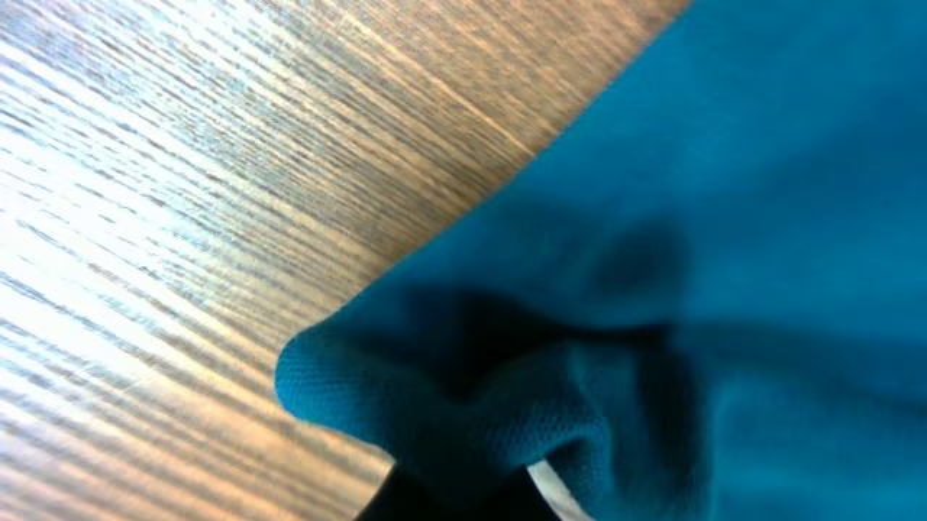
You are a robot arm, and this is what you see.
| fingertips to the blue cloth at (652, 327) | 5.0 cm. |
